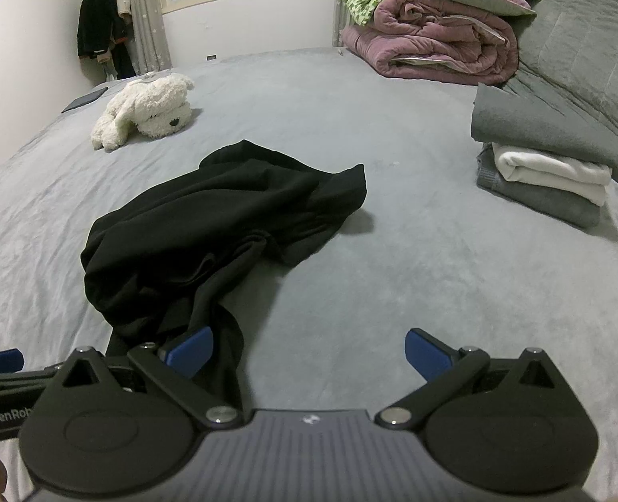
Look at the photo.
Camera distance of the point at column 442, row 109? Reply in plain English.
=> Looks like 53.3 centimeters.
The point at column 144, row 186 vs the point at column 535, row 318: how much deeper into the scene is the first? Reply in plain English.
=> Approximately 16.8 centimeters.
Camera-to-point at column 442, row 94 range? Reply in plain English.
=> It's about 61.3 centimeters away.
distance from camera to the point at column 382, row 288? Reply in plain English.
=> That's 23.3 centimeters.
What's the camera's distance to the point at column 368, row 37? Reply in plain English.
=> Looks like 77.3 centimeters.
